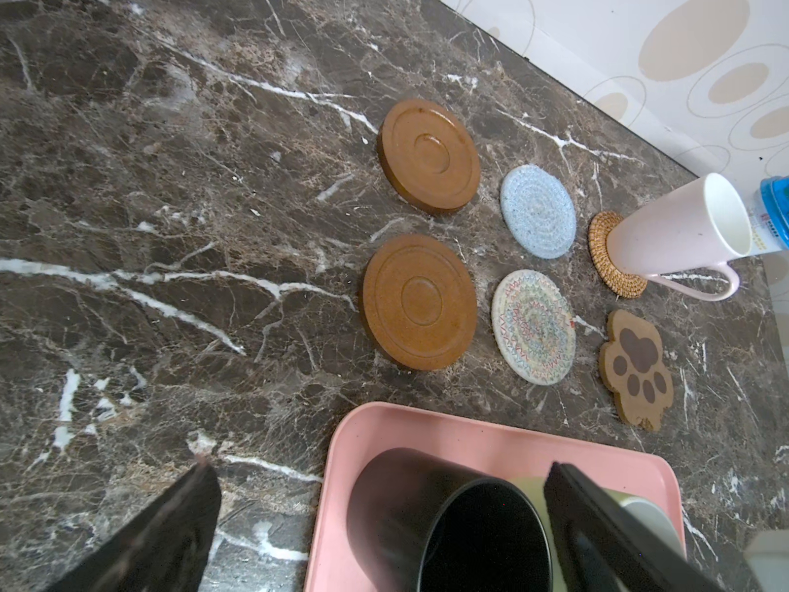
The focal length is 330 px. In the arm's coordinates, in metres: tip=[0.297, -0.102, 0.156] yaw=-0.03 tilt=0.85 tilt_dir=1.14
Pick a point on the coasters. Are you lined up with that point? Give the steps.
Coasters: at (419, 302)
Going straight down, the gripper lands at: (295, 438)
Gap right in the picture ≈ 0.094 m
Gap up in the picture ≈ 0.097 m
Picture right, in the arm's axes = (cos(yaw), sin(yaw)) = (cos(-0.03), sin(-0.03)) = (1.000, -0.030)
Picture up, in the arm's axes = (-sin(yaw), cos(yaw)) = (0.030, 1.000)
Move = gap right * picture right + gap up * picture up = 0.094 * (1.000, -0.030) + 0.097 * (0.030, 1.000) = (0.097, 0.094) m
Target = tip + move = (0.297, -0.102) + (0.097, 0.094) = (0.394, -0.008) m
Length of the move = sqrt(0.097^2 + 0.094^2) = 0.135 m
Lined up (within 0.02 m)? 0.135 >= 0.02, so no
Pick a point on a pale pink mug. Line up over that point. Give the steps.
Pale pink mug: at (673, 231)
Going straight down, the gripper lands at: (295, 438)
Gap right in the picture ≈ 0.342 m
Gap up in the picture ≈ 0.172 m
Picture right, in the arm's axes = (cos(yaw), sin(yaw)) = (cos(-0.03), sin(-0.03)) = (1.000, -0.030)
Picture up, in the arm's axes = (-sin(yaw), cos(yaw)) = (0.030, 1.000)
Move = gap right * picture right + gap up * picture up = 0.342 * (1.000, -0.030) + 0.172 * (0.030, 1.000) = (0.347, 0.162) m
Target = tip + move = (0.297, -0.102) + (0.347, 0.162) = (0.644, 0.060) m
Length of the move = sqrt(0.347^2 + 0.162^2) = 0.383 m
Lined up to begin with (within 0.02 m)? 0.383 >= 0.02, so no
